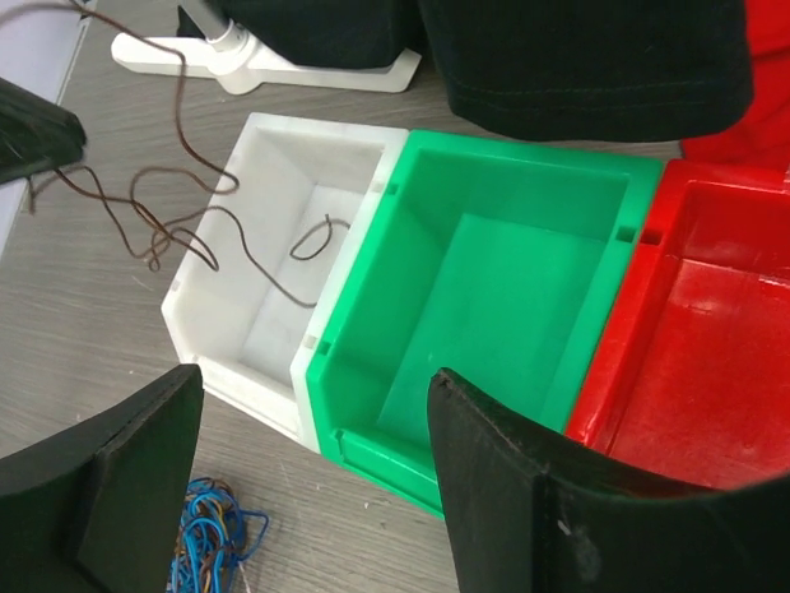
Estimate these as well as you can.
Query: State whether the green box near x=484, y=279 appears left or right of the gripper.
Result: Right.
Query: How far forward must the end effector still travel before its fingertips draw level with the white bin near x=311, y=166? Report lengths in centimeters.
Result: Approximately 23.6 cm.
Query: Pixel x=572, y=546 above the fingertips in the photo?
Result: No.
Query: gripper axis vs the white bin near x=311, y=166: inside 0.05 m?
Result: No.
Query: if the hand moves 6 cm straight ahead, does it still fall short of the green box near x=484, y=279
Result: Yes.
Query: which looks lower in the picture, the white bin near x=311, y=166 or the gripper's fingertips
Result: The gripper's fingertips.
